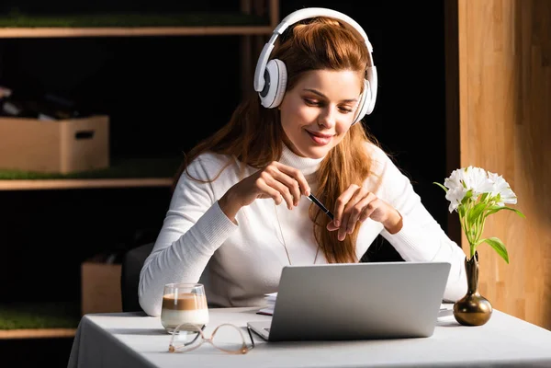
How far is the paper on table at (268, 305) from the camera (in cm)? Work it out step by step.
Endpoints: (269, 293), (264, 314)
True span ~ 4.4 cm
Span in the image = sqrt((269 - 264)**2 + (314 - 293)**2) = 22 px
Focal length ~ 1720 px
Distance = focal length * true span / span in the image = 1720 * 4.4 / 22 = 344.0 cm
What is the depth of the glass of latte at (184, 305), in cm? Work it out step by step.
Endpoints: (170, 283), (170, 333)
True span ~ 9.0 cm
Span in the image = 333 - 283 = 50 px
Distance = focal length * true span / span in the image = 1720 * 9.0 / 50 = 309.6 cm
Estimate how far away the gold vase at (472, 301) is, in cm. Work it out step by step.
Endpoints: (465, 259), (483, 324)
True span ~ 12.6 cm
Span in the image = sqrt((483 - 465)**2 + (324 - 259)**2) = 67 px
Distance = focal length * true span / span in the image = 1720 * 12.6 / 67 = 323.5 cm
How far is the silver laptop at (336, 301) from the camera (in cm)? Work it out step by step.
Endpoints: (248, 322), (437, 319)
True span ~ 33.4 cm
Span in the image = sqrt((437 - 248)**2 + (322 - 319)**2) = 189 px
Distance = focal length * true span / span in the image = 1720 * 33.4 / 189 = 304.0 cm
